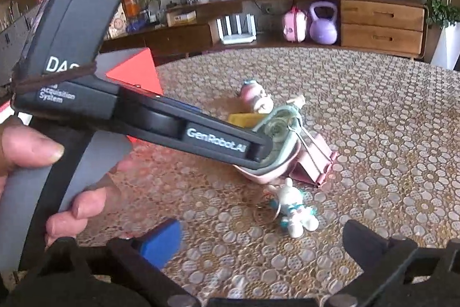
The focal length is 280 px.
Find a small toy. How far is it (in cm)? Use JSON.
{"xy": [298, 218], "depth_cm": 21.9}
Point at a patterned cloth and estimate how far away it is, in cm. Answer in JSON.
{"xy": [422, 168], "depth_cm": 26.4}
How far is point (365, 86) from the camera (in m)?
0.417
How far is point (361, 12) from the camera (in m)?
1.341
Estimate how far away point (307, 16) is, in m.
1.532
